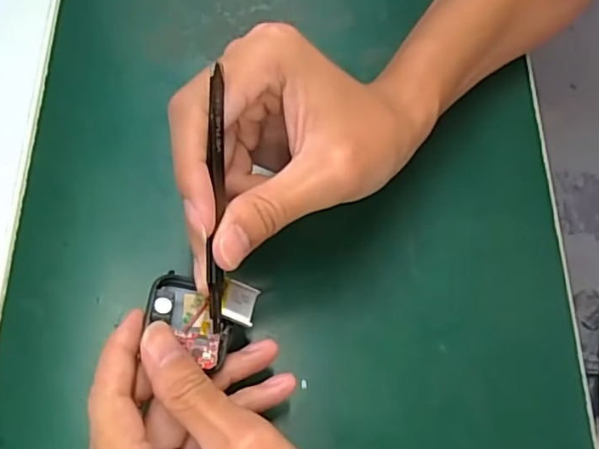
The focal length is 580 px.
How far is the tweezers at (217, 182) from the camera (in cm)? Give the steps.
Edge pixels: (217, 63), (215, 334)
Physical size across the view ≈ 10.9 cm
Size in the image = sqrt((217 - 215)^2 + (334 - 63)^2) = 271 px
Depth = focal length * physical size / size in the image = 580 * 10.9 / 271 = 23.3 cm
